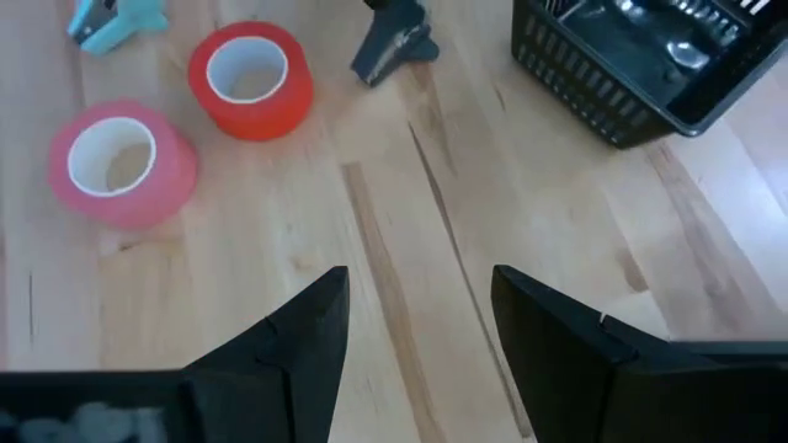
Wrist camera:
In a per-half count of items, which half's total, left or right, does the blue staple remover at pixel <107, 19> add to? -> left
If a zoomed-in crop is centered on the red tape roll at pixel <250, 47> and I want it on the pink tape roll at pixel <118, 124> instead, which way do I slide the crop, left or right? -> left
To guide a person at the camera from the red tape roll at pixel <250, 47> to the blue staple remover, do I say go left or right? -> left
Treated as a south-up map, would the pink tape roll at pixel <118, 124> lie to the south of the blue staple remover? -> no
